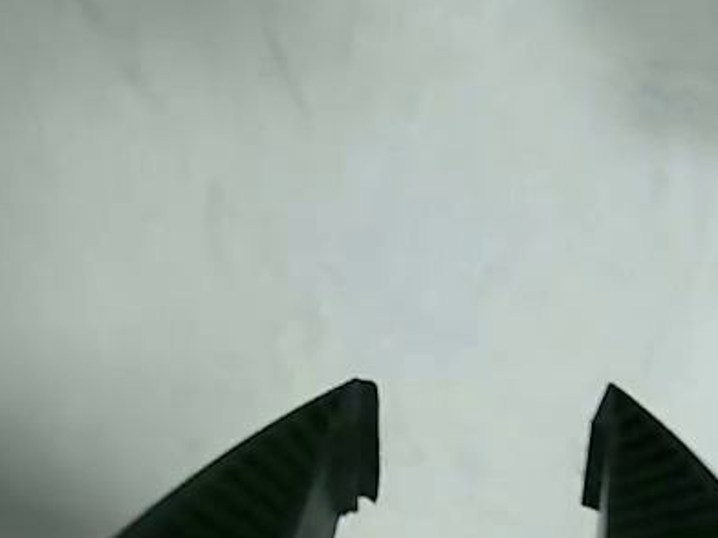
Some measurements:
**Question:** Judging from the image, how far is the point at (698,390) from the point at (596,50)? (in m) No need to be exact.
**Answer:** Approximately 0.10 meters

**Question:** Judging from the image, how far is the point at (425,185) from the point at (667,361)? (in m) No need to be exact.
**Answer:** Approximately 0.09 meters

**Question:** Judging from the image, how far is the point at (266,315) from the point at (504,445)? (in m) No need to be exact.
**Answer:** Approximately 0.08 meters

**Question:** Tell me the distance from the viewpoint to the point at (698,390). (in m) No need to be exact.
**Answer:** Approximately 0.23 meters

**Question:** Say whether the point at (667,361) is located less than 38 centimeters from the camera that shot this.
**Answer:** Yes

